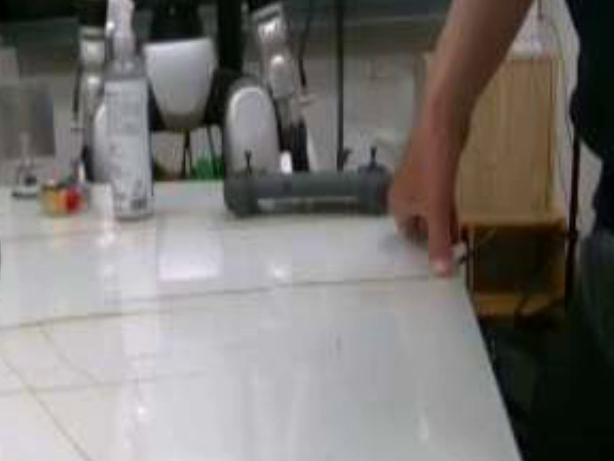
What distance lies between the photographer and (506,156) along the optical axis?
2.271 m

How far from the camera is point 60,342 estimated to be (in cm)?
56.3

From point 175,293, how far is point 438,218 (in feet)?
0.853

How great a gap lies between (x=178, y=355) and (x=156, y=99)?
0.685 metres

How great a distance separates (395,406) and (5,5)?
8.131 feet

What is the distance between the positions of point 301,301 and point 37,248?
14.11 inches

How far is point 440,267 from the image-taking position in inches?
26.92

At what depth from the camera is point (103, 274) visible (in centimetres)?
70.8

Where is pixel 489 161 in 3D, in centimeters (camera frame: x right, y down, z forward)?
(57.1, -16.6, 227.9)

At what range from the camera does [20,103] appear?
2219 millimetres

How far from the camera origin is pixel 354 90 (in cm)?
254.8

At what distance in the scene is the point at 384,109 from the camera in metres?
2.556

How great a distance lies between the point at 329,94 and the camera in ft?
8.257

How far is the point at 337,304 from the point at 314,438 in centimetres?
19.6

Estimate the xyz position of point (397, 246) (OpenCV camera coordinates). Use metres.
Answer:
(0.094, 0.013, 0.754)

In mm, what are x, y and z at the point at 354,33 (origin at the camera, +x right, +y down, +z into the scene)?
(165, -530, 2511)

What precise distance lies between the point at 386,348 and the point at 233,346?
0.395 feet

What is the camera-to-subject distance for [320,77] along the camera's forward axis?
8.209 feet
